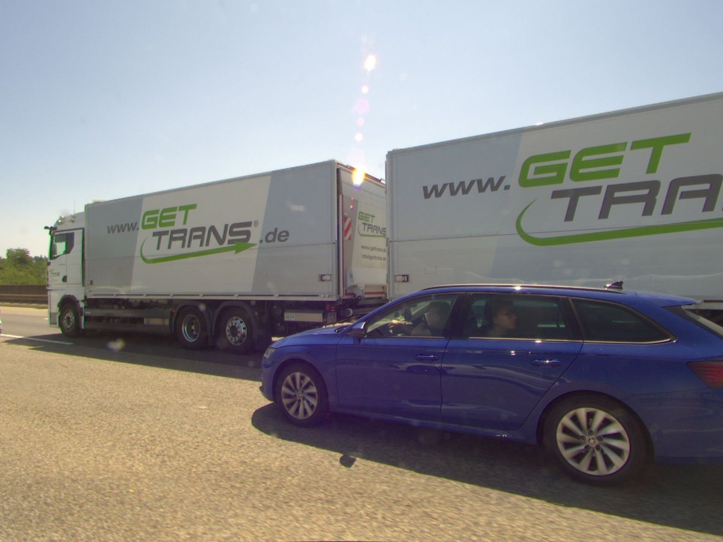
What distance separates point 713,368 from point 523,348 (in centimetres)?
119

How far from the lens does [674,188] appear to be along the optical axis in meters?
5.71

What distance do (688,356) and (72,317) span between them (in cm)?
1388

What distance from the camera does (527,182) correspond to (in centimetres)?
653

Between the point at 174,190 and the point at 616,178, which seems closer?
the point at 616,178

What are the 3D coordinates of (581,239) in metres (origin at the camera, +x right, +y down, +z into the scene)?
(2.97, -0.41, 6.18)

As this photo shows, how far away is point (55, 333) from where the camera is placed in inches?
509

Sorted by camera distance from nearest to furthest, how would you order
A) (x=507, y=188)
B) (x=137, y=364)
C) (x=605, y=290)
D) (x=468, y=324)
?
(x=468, y=324), (x=605, y=290), (x=507, y=188), (x=137, y=364)

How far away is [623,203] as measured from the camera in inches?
235

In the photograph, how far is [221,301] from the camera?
10.3 m

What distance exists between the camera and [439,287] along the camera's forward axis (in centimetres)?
452

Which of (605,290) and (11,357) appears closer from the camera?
(605,290)

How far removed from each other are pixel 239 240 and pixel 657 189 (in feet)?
23.4

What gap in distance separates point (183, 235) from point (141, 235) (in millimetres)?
1513

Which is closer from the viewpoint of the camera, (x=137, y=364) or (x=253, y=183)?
(x=137, y=364)

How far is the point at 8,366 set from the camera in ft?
25.5

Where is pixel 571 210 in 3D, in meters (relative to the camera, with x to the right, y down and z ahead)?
(2.86, -0.79, 6.25)

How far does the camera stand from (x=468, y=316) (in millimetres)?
3958

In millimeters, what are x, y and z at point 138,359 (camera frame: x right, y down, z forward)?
(-4499, 1708, 8677)

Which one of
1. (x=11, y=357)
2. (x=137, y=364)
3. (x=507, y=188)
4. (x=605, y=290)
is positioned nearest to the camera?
(x=605, y=290)

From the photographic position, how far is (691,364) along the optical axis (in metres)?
3.07

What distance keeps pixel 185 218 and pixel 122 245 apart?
7.82 ft

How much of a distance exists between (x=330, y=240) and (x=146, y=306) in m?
6.59
